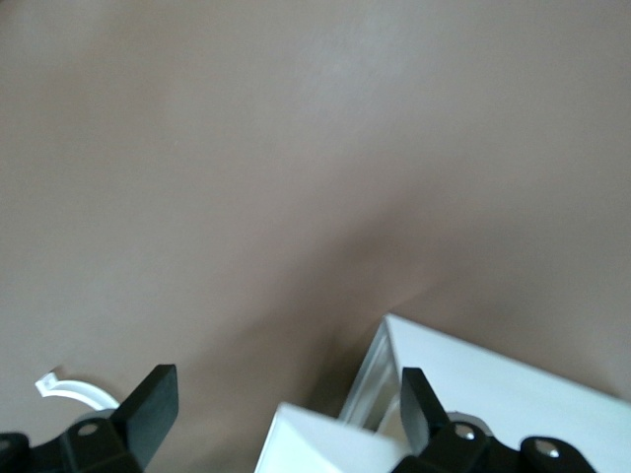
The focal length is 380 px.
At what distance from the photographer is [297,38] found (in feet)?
1.337

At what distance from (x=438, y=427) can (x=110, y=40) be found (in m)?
0.496

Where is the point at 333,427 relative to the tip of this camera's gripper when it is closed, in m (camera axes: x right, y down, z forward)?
(0.023, 0.088, 0.132)

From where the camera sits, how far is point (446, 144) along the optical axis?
0.426 meters

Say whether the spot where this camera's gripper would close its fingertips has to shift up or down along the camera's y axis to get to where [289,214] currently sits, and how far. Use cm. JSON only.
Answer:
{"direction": "up", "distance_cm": 8.9}

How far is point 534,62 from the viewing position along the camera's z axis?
0.394 metres

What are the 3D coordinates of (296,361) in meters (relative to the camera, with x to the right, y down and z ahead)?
(-0.030, 0.170, 0.525)

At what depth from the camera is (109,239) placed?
49.6cm

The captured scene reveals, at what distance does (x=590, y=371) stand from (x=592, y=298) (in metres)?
0.105

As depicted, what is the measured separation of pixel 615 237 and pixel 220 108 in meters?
0.481

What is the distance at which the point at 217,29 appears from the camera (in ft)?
1.350

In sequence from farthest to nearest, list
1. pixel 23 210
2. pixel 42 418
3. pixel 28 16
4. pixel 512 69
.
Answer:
pixel 42 418 > pixel 23 210 > pixel 28 16 > pixel 512 69

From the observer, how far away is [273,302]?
0.502m

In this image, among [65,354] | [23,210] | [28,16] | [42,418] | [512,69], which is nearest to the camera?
[512,69]

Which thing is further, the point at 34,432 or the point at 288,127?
the point at 34,432

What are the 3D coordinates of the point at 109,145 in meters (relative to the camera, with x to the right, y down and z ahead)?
(-0.253, -0.113, 0.460)

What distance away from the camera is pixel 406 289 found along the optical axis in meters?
0.481

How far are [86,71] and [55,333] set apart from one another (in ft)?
1.204

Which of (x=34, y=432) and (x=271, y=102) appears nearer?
(x=271, y=102)

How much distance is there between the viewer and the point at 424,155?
16.98 inches

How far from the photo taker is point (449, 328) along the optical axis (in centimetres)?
49.2

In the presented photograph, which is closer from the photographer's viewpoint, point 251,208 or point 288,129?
point 288,129

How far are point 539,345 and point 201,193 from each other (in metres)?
0.470

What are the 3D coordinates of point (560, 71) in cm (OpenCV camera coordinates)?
(25.3, -17.4, 39.5)

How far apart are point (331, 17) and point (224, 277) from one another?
33.0 centimetres

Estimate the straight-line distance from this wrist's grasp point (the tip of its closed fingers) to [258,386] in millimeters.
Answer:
415

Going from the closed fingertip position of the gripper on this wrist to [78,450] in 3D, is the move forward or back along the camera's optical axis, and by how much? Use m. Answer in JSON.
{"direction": "back", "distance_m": 0.066}
